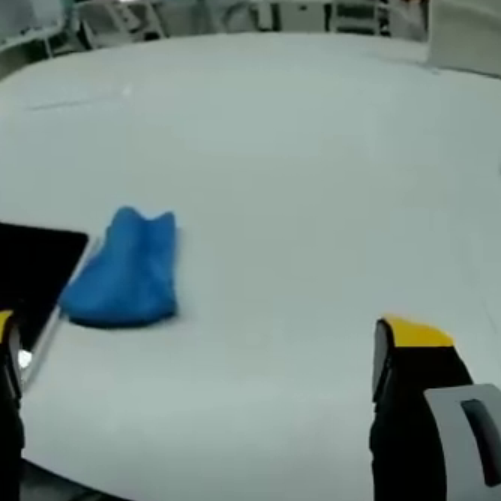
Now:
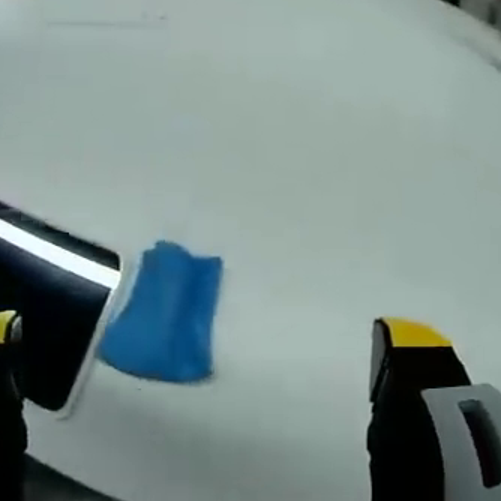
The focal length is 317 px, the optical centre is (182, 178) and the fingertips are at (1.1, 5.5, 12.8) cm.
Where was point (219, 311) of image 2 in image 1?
[180, 260]
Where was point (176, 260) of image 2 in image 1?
[131, 216]
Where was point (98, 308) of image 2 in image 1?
[64, 279]
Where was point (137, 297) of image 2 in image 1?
[98, 258]
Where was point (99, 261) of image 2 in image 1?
[69, 243]
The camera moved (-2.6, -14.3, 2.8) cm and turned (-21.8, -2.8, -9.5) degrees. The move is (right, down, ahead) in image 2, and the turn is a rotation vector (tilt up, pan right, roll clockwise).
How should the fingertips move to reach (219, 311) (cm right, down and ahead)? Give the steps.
Same point in image 1: (180, 260)
Lens distortion: small
Without the rotation = (180, 260) rotated by (21.8, 2.8, 9.5) degrees = (192, 138)
Parallax in y = 138 - 311 = -173 px
Pixels from centre = 138 - 178 = -40 px
Depth = (focal length · move down - pixels from centre · move ahead) / parallax = (317 · (-14.3) - (-40) · 2.8) / (-173) = (-4533.1 - (-112)) / (-173) = -4421.1 / (-173) = 25.6 cm
Right of the camera ≈ 3.2 cm
Down from the camera ≈ 11.5 cm
Offset = (right, down, depth) - fingertips = (3.2, 11.5, 25.6) - (1.1, 5.5, 12.8) = (2.1, 6.0, 12.8) cm
Between the fingers? no
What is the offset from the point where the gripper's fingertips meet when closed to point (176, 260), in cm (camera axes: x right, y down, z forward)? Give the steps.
Same point in image 1: (131, 216)
Lens distortion: small
Without the rotation = (131, 216) rotated by (21.8, 2.8, 9.5) degrees = (150, 86)
Parallax in y = 86 - 260 = -174 px
Pixels from centre = 86 - 178 = -92 px
Depth = (focal length · move down - pixels from centre · move ahead) / parallax = (317 · (-14.3) - (-92) · 2.8) / (-174) = (-4533.1 - (-257.6)) / (-174) = -4275.5 / (-174) = 24.6 cm
Right of the camera ≈ -0.5 cm
Down from the camera ≈ 6.5 cm
Offset = (right, down, depth) - fingertips = (-0.5, 6.5, 24.6) - (1.1, 5.5, 12.8) = (-1.6, 1.0, 11.8) cm
Between the fingers? no
